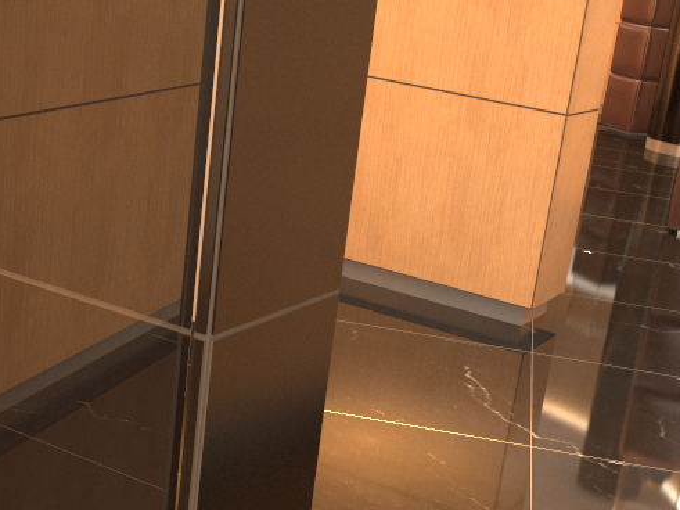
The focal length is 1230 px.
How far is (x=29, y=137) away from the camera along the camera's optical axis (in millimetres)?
1347

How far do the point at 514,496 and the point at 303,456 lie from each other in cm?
156

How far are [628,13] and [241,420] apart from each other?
1035 cm

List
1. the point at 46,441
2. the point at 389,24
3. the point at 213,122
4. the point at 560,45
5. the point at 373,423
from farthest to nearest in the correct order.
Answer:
the point at 389,24
the point at 560,45
the point at 373,423
the point at 213,122
the point at 46,441

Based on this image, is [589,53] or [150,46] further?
[589,53]

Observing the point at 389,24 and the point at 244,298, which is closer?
the point at 244,298

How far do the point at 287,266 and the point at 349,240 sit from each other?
361 cm

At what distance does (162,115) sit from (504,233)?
3723mm

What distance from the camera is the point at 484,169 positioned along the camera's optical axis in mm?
5241

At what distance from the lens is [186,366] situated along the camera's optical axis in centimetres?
188

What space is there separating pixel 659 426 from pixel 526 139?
1379 millimetres

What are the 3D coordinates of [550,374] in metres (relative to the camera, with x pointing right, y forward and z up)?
(0.82, 4.76, -0.47)

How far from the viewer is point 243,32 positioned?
5.78 ft

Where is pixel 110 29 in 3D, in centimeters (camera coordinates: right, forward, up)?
(-27, 147, 26)

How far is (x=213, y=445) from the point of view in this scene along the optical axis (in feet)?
6.41

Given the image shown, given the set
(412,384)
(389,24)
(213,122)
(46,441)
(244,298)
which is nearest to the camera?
(46,441)

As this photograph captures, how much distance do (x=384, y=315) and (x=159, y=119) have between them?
3.65 m

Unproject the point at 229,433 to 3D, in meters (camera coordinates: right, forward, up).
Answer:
(-0.18, 1.99, -0.29)

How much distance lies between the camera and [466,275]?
5366 mm

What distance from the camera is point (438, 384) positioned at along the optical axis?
450 centimetres

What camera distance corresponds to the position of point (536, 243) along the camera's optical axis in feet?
17.0

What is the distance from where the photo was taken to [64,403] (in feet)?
5.03

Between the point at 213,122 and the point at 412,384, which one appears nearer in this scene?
the point at 213,122
